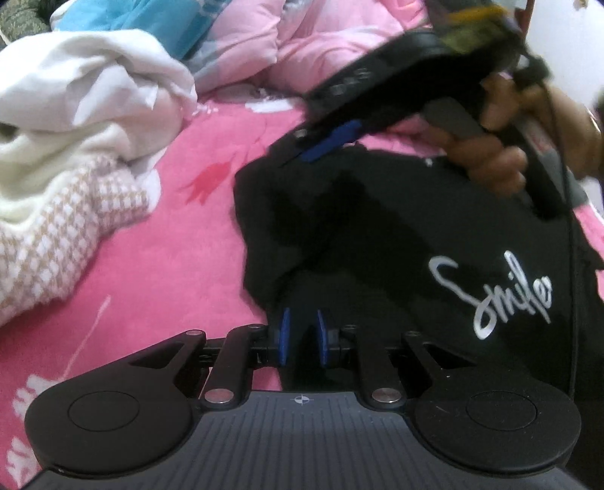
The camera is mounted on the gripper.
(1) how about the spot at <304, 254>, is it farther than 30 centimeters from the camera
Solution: No.
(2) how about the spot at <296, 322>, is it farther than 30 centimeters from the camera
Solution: No.
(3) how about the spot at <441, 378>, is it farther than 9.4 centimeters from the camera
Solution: No.
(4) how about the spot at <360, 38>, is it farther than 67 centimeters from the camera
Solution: No.
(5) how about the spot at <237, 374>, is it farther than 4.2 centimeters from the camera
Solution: Yes.
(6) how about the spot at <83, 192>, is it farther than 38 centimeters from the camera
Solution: No.
